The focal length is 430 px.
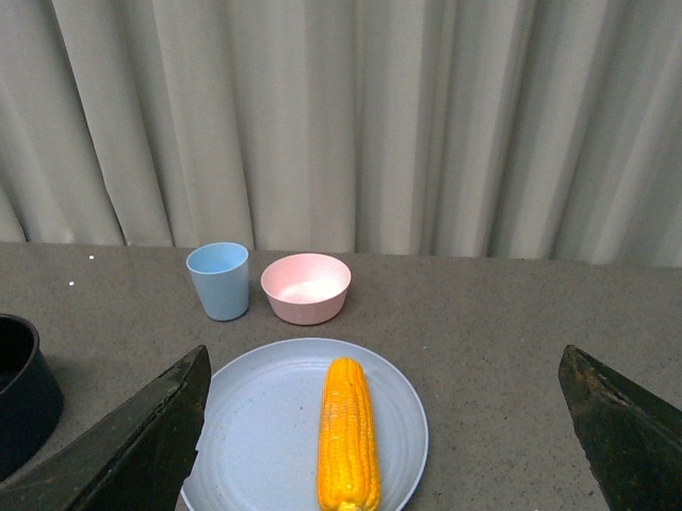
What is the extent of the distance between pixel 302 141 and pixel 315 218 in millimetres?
126

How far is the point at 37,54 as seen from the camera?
568mm

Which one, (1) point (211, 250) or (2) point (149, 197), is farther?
(2) point (149, 197)

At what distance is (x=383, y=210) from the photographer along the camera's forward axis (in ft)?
2.26

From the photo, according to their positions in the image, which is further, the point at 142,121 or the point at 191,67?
the point at 142,121

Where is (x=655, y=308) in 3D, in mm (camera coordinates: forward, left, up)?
(573, -429, -65)

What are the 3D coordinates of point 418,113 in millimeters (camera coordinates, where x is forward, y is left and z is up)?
(596, -108, 208)

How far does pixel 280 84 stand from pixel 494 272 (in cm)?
42.0

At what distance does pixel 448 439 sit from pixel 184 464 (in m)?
0.36

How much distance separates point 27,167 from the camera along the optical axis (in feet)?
2.23

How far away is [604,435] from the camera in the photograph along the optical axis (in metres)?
0.08

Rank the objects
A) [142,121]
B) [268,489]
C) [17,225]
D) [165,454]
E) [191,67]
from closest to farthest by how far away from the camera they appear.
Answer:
[165,454] → [268,489] → [191,67] → [142,121] → [17,225]

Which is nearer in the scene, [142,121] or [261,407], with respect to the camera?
[261,407]

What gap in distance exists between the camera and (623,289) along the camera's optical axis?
0.61 m

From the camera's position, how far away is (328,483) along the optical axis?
0.32 metres

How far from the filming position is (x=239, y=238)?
0.71 meters

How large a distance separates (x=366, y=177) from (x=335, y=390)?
38.1 centimetres

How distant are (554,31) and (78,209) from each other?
2.501 feet

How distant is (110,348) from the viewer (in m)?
0.52

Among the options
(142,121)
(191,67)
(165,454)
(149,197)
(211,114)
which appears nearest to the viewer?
(165,454)

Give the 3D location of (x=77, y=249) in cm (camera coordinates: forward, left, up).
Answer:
(73.0, 45.8, 1.9)

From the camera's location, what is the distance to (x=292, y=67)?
0.56m

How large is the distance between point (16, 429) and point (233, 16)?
523 mm
